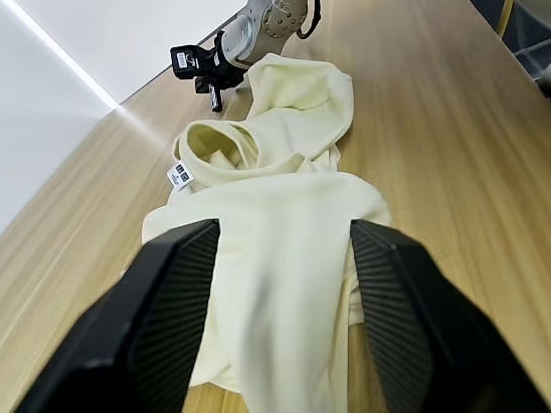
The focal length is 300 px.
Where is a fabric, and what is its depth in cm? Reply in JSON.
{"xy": [280, 335], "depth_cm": 16.2}
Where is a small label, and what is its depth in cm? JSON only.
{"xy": [179, 176], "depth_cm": 27.3}
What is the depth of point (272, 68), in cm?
30.1
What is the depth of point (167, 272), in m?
0.07
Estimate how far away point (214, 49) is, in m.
0.41
